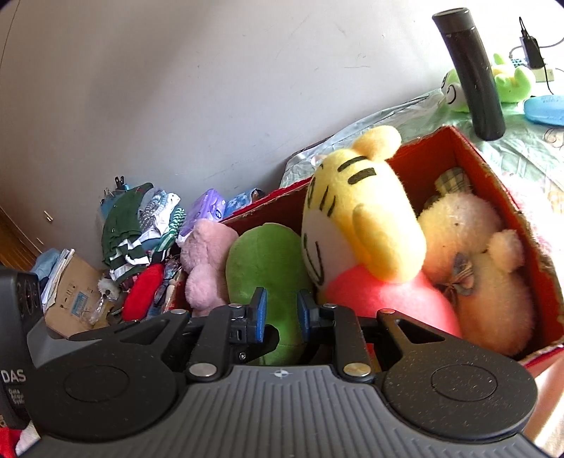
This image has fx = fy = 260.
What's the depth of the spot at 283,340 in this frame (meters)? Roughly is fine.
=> That's 0.17 m.
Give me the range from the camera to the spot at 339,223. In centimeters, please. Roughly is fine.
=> I'd say 14 cm.
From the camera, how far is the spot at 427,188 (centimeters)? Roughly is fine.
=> Maybe 21 cm.
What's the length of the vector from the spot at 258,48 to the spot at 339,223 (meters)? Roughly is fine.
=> 0.54 m
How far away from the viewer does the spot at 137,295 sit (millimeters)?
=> About 539 mm from the camera.
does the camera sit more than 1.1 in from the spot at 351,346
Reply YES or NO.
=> YES.
